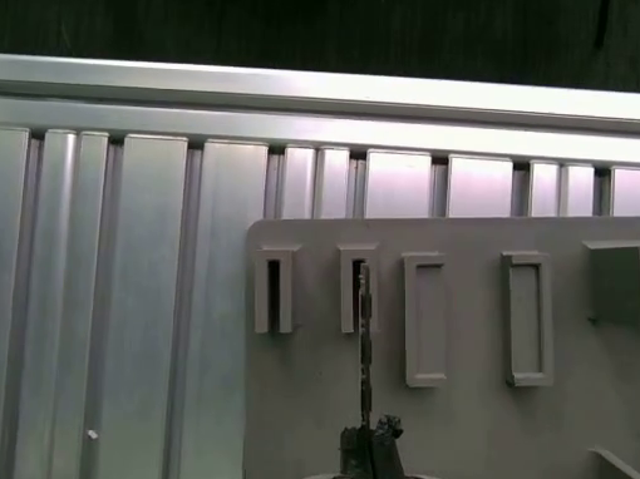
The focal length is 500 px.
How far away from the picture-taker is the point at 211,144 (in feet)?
0.789

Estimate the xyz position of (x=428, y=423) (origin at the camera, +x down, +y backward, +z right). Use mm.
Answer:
(85, -227, 50)

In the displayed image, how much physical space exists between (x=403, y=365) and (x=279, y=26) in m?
0.965

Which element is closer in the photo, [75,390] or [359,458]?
[359,458]

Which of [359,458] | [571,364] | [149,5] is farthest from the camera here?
[149,5]

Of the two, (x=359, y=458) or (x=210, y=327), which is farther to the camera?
(x=210, y=327)

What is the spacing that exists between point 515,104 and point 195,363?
19.7 cm

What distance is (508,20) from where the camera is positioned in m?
1.022

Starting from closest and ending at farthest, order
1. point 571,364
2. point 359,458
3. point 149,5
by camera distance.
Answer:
1. point 359,458
2. point 571,364
3. point 149,5

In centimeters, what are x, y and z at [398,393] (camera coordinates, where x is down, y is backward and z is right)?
(7.1, -22.8, 3.6)

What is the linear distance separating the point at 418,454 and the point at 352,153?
0.474 feet

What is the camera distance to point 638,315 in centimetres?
19.1

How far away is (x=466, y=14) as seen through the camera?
1025 millimetres

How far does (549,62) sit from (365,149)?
957 mm

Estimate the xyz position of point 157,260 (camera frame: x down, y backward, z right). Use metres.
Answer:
(0.010, -0.239, -0.077)

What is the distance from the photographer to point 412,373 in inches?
8.54

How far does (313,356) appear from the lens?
230mm

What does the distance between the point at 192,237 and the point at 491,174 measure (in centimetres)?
14.6

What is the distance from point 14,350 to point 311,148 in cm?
17.3

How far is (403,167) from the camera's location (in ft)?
0.779

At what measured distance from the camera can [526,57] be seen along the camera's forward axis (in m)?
1.017

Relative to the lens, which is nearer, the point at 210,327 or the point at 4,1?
the point at 210,327

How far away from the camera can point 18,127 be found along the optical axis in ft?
0.798
